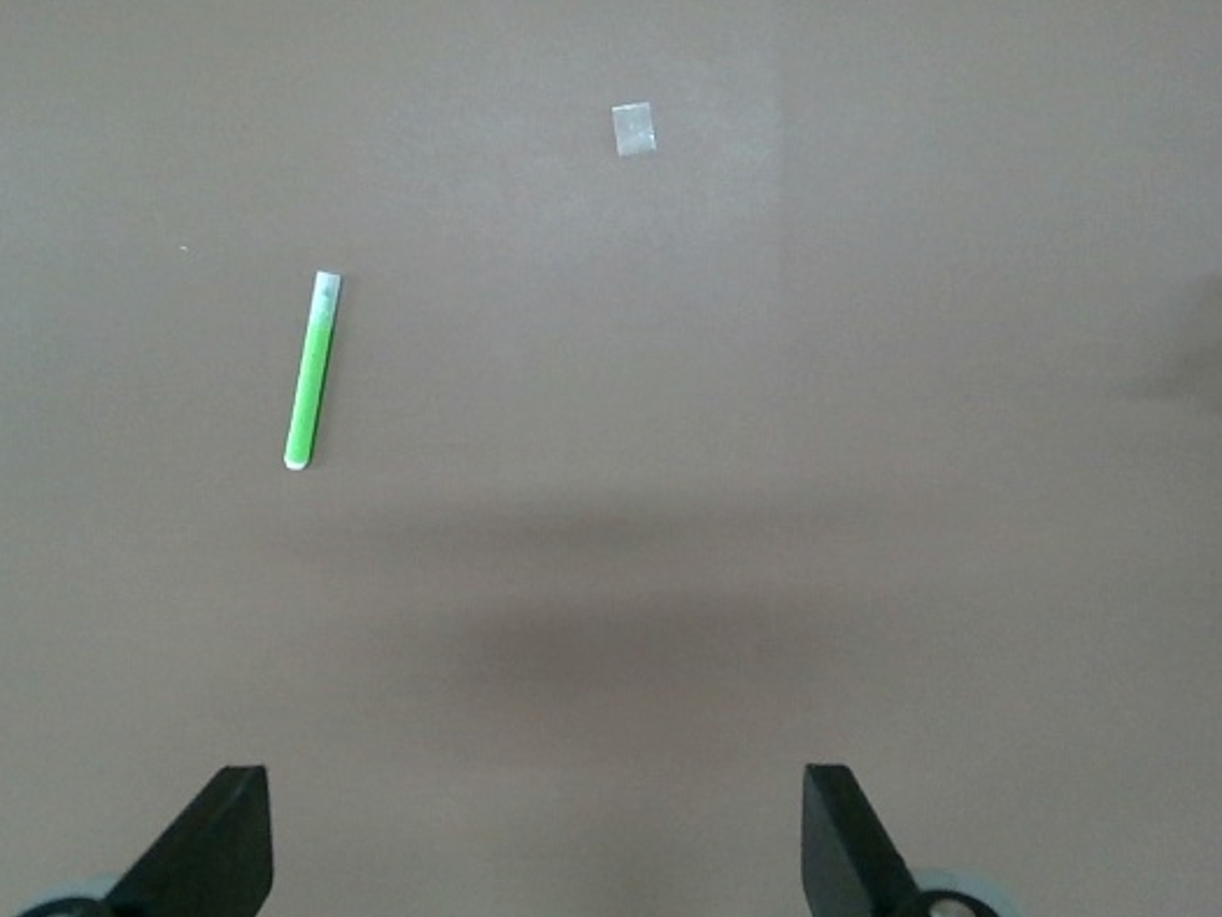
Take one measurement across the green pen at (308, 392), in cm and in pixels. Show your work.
Physical size ≈ 13.2 cm
Edge pixels: (295, 469), (330, 272)
Apparent size = √((330 - 295)² + (469 - 272)²) = 200 px
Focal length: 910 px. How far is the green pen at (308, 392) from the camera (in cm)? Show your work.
Depth = focal length × physical size / apparent size = 910 × 13.2 / 200 = 60.1 cm
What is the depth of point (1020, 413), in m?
0.581
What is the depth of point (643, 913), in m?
0.647
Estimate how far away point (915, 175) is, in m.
0.561
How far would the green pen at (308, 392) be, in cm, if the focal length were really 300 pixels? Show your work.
Depth = focal length × physical size / apparent size = 300 × 13.2 / 200 = 19.8 cm
